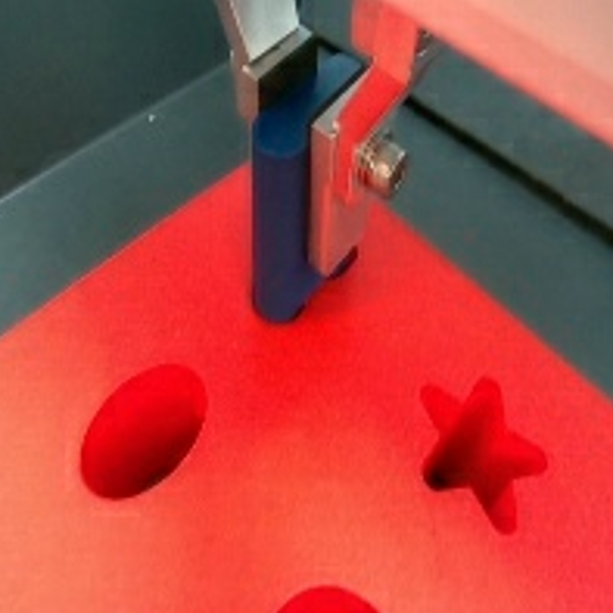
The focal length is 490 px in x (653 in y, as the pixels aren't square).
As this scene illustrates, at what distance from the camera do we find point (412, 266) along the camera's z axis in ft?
0.567

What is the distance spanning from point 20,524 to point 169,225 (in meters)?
0.085

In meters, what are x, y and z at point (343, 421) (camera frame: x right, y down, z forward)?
(0.010, 0.024, 0.138)

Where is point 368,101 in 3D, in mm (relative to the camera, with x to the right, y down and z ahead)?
(14, -34, 109)

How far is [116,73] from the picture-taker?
0.266m

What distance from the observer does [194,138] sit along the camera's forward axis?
0.278m

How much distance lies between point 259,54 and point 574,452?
12.0 centimetres

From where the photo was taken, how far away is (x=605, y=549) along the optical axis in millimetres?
128

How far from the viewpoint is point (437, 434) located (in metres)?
0.139

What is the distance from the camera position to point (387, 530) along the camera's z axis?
0.121 metres

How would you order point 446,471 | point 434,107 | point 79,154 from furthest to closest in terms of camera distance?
point 434,107 → point 79,154 → point 446,471

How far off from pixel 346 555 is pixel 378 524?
0.010 metres

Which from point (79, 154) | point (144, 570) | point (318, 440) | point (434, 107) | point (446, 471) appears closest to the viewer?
point (144, 570)

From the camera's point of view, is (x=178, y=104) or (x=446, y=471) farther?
(x=178, y=104)

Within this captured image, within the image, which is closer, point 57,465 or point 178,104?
point 57,465

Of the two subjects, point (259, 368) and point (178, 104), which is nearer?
point (259, 368)

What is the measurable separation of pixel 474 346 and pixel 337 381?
0.046m

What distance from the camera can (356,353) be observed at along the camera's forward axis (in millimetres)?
151

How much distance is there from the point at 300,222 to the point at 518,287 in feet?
0.516

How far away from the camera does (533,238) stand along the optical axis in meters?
0.268

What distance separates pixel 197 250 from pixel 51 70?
141mm

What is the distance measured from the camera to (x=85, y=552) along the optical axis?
0.110 m

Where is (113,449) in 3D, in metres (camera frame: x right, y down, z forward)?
(-0.056, 0.031, 0.138)
